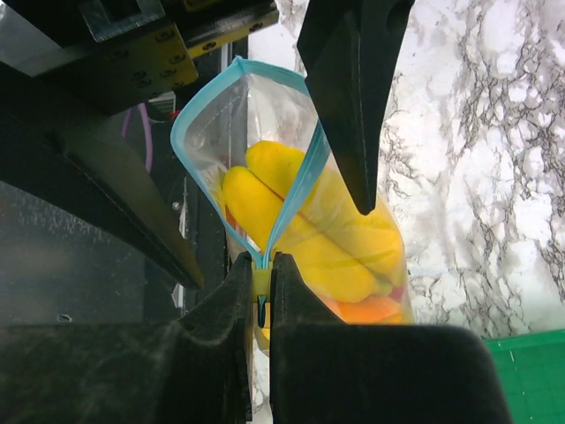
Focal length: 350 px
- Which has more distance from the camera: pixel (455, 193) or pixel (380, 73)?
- pixel (455, 193)
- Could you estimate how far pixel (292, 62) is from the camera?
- 0.51 m
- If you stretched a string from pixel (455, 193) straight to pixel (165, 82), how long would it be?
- 0.40 m
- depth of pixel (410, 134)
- 0.46 m
